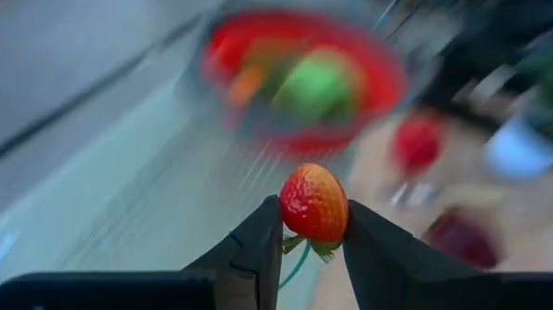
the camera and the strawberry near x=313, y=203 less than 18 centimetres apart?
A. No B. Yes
B
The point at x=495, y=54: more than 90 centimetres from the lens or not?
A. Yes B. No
B
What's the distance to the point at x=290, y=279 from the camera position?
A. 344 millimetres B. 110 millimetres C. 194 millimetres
A
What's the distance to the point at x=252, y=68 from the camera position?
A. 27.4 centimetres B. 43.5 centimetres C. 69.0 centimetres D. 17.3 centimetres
A
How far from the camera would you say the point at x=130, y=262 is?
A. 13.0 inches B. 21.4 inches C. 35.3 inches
A
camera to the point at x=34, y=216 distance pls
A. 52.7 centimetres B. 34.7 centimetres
B
